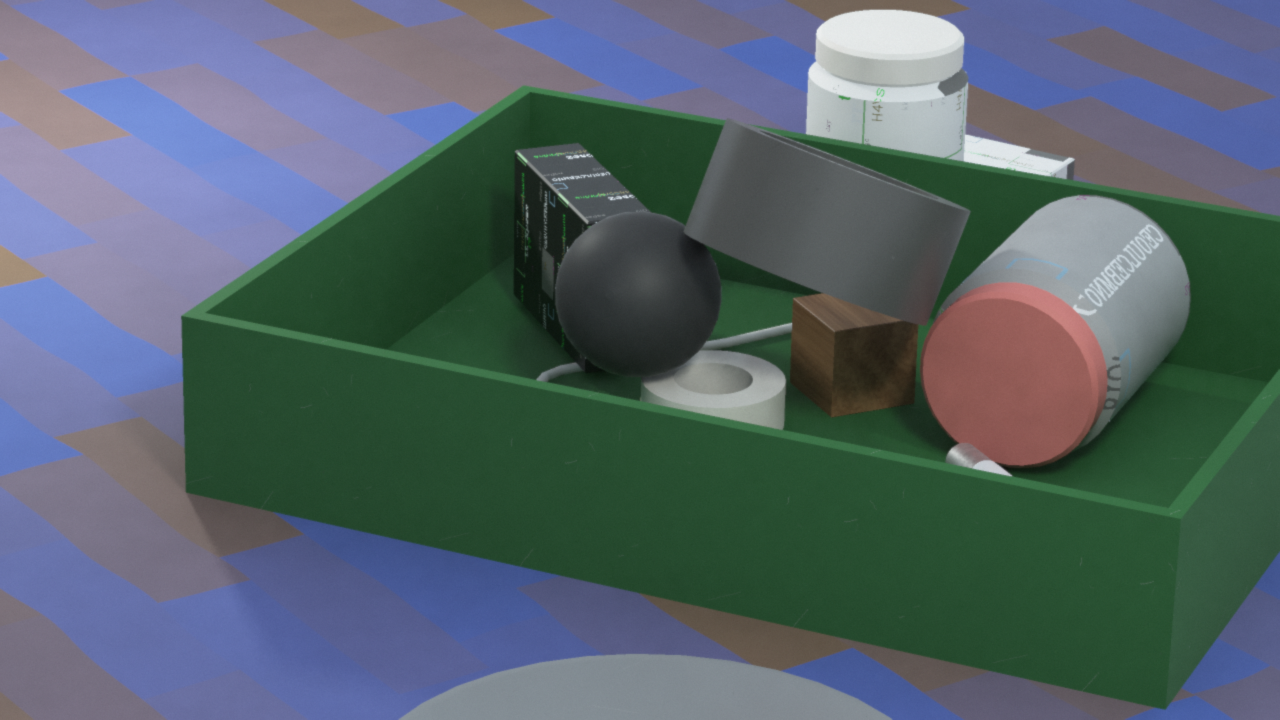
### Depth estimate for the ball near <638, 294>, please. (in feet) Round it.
Somewhere near 5 feet.

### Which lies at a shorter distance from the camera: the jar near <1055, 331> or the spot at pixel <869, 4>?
The jar near <1055, 331> sits closer.

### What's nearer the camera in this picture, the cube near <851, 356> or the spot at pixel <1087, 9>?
The cube near <851, 356> sits closer.

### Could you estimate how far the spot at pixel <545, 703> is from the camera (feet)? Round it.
That's 5 feet.

